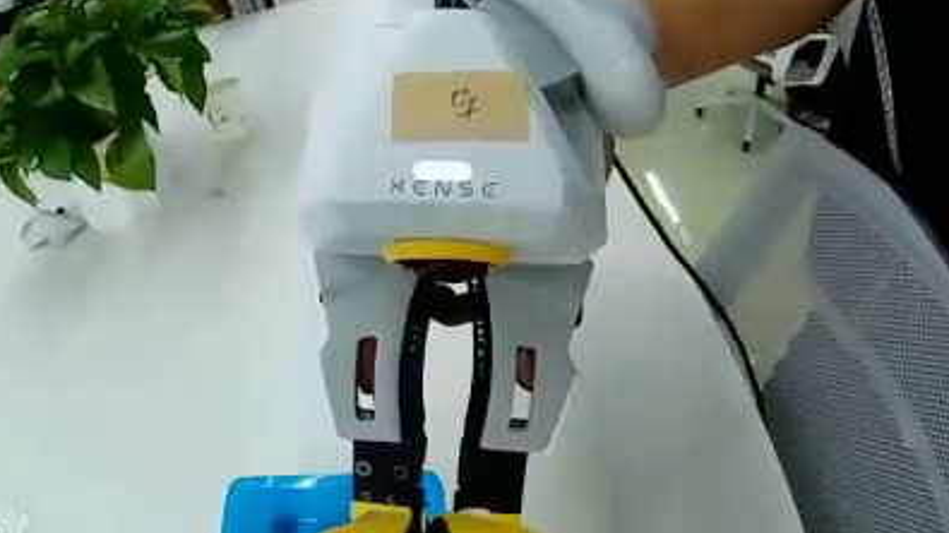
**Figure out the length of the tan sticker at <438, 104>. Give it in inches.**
About 1.0in.

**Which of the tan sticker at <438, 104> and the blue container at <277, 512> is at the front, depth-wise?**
The tan sticker.

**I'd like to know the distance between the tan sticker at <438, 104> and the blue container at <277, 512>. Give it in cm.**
About 27.2cm.

